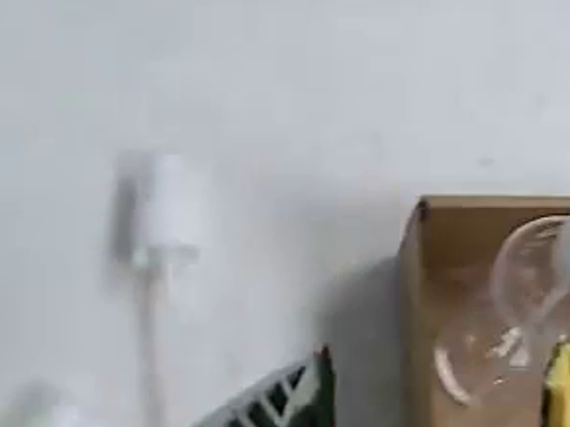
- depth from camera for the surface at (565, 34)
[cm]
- 39.2 cm
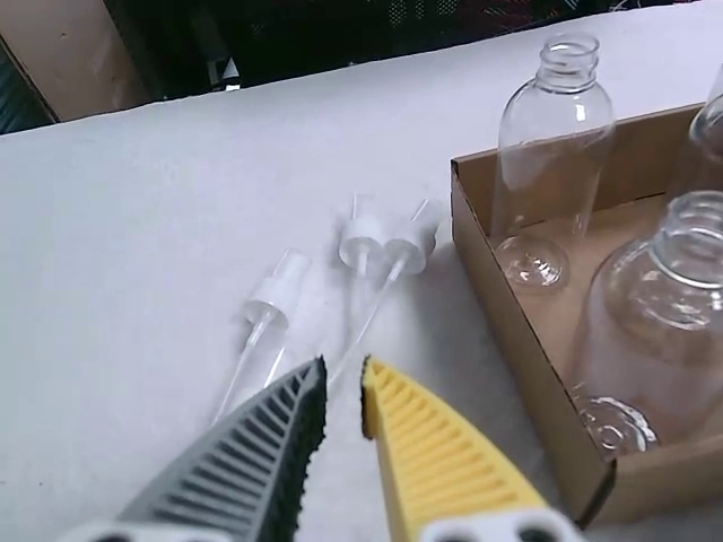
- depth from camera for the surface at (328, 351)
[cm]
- 23.9 cm
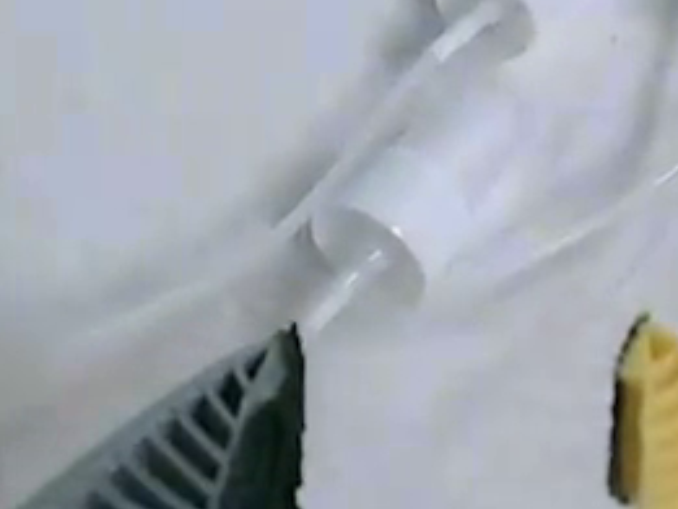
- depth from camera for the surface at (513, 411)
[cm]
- 20.0 cm
